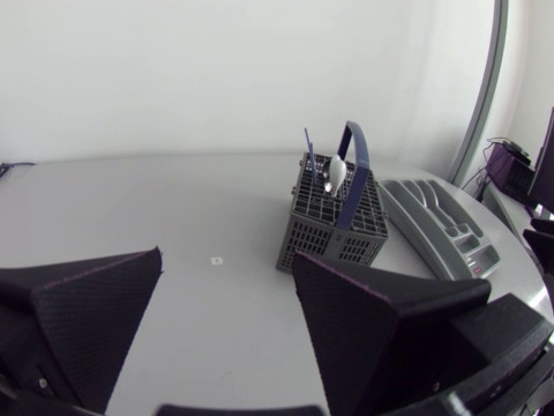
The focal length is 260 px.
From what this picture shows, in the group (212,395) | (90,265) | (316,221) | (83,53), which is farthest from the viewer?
(83,53)

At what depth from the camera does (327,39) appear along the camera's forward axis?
2.033 feet

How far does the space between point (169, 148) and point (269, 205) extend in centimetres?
32.8

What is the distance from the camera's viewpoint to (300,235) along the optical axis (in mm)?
364

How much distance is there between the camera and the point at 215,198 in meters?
0.54

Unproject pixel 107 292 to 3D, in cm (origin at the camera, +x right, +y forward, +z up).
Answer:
(-4.7, 6.1, -2.5)

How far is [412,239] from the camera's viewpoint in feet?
1.73

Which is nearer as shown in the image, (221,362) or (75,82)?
(221,362)

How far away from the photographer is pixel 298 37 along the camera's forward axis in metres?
0.59

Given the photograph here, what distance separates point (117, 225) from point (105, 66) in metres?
0.38

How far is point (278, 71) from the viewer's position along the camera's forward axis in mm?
633

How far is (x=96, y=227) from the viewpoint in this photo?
0.40 m

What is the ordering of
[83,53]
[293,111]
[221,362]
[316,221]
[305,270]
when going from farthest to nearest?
[293,111], [83,53], [316,221], [221,362], [305,270]

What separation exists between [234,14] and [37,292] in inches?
26.26

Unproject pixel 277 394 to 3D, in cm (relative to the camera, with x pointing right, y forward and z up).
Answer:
(0.9, 25.7, -22.4)

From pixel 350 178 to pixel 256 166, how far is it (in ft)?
0.99

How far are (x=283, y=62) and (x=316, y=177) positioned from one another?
388 millimetres

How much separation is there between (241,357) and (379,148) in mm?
901

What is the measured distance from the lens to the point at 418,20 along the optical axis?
0.66m

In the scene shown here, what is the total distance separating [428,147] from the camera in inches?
42.79

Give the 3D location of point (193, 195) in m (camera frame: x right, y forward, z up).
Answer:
(-0.176, 0.534, 0.025)

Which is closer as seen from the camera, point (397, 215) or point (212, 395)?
point (212, 395)

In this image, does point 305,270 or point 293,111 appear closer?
point 305,270
